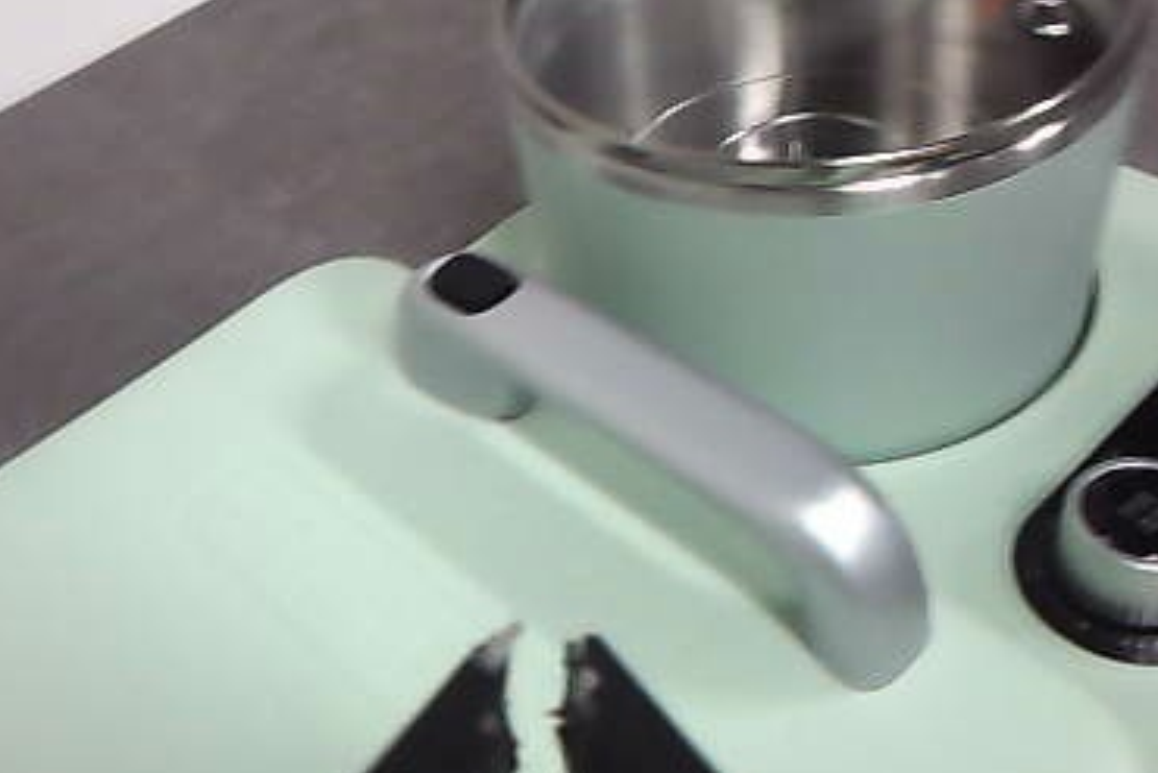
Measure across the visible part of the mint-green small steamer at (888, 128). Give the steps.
True size ≈ 15.2 cm
Edge pixels: (501, 51), (1115, 174)
Apparent size = √((1115 - 501)² + (174 - 51)²) = 626 px
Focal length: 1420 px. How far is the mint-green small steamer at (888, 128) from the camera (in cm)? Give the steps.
Depth = focal length · true size / apparent size = 1420 · 15.2 / 626 = 34.5 cm
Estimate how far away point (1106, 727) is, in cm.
26.5
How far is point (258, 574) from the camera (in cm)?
32.4
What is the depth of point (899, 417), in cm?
34.6
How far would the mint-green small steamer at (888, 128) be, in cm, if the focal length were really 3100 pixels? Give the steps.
Depth = focal length · true size / apparent size = 3100 · 15.2 / 626 = 75.3 cm
